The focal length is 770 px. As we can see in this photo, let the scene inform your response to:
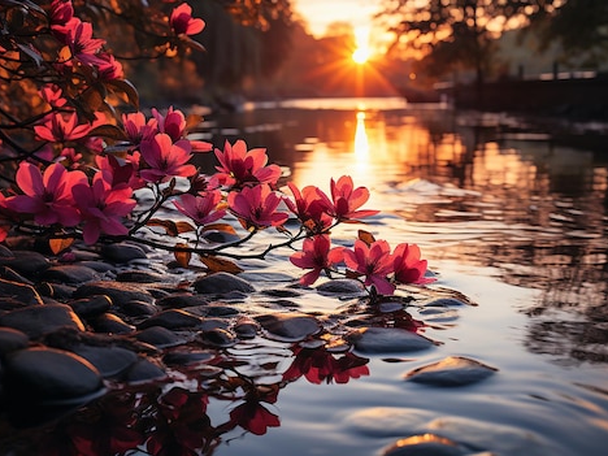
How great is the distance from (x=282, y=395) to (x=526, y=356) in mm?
852

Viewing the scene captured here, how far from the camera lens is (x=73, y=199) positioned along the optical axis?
2352 mm

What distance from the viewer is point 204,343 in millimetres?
2645

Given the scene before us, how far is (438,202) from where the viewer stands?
21.6ft

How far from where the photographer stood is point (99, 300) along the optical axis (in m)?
2.87

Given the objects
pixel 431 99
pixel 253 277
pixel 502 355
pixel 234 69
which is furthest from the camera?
pixel 431 99

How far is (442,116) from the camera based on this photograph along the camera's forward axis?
30.3 m

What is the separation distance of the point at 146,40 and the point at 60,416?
2007 mm

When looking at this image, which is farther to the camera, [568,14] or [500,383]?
[568,14]

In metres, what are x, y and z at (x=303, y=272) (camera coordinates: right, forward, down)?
(0.00, 3.86, 0.22)

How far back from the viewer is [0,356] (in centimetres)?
214

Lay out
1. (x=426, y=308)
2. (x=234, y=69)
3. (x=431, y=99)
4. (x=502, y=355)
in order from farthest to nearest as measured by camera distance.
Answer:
(x=431, y=99) > (x=234, y=69) > (x=426, y=308) > (x=502, y=355)

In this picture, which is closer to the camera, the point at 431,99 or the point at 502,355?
the point at 502,355

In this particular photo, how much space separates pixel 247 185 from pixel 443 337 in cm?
89

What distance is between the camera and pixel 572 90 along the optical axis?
2558cm

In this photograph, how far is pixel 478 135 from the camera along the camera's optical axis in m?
17.0

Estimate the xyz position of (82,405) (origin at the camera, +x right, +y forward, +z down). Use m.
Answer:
(-0.60, 2.10, 0.48)

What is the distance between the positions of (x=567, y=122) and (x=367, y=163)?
533 inches

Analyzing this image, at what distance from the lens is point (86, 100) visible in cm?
278

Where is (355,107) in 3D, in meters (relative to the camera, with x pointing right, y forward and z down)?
(3.09, 46.34, -7.28)

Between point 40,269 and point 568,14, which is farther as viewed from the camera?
point 568,14

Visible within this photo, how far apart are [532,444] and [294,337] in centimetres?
106

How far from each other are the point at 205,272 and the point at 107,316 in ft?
3.57
